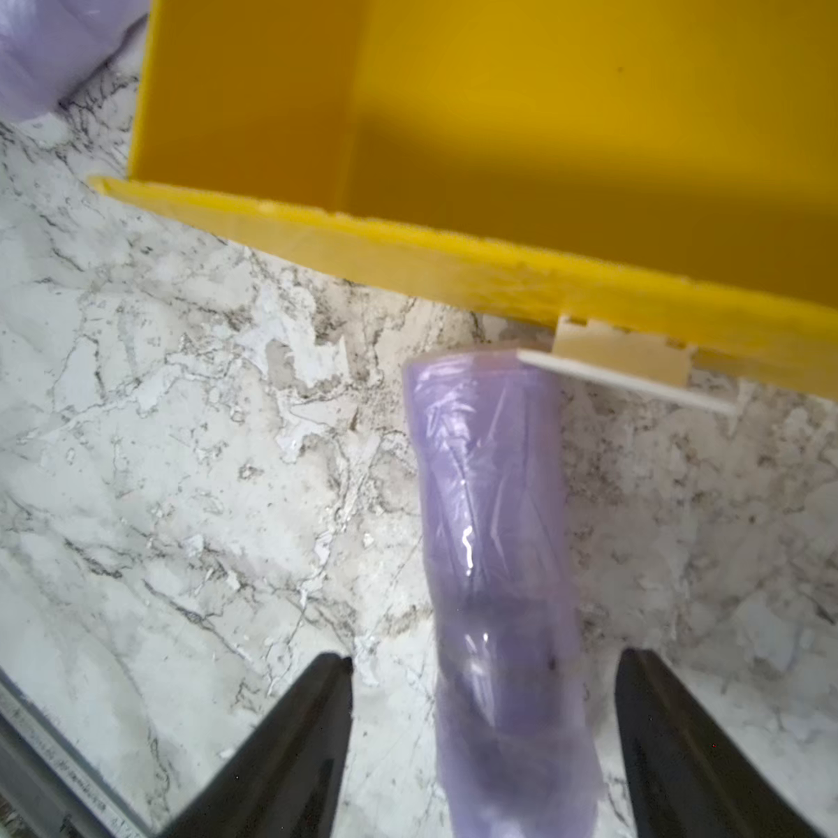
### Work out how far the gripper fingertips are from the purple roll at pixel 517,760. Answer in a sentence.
The straight-line distance between the gripper tips and the purple roll at pixel 517,760 is 1.9 cm.

